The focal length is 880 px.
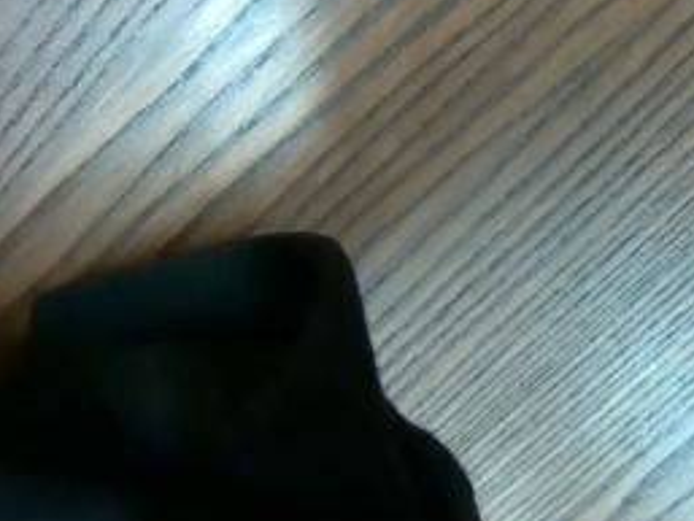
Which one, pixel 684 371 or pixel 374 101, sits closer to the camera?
pixel 374 101

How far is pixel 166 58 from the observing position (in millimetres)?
203

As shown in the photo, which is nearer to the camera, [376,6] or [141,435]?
[376,6]

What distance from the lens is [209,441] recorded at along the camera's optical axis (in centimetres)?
21.7

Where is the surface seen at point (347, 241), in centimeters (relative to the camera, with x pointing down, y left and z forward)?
(-0.5, -0.1, 21.7)

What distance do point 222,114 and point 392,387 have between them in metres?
0.081

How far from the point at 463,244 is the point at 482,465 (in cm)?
6.5

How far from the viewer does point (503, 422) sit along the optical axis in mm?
232

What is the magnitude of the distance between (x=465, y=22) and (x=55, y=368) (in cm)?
12.8

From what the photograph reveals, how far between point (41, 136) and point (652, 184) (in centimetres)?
14.4

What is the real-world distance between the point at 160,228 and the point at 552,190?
95mm

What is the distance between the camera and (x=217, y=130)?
0.208 metres

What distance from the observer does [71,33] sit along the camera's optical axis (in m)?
0.202

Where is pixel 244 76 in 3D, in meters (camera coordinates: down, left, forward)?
(-0.042, 0.022, 0.204)

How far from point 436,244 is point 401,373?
3.7 centimetres

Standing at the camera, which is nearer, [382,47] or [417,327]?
[382,47]

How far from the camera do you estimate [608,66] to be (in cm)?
19.9

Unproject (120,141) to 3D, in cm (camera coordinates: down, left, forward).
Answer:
(-2.7, 5.1, 21.0)

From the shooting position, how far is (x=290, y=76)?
203 mm

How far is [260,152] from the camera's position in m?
0.210

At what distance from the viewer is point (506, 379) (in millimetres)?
228
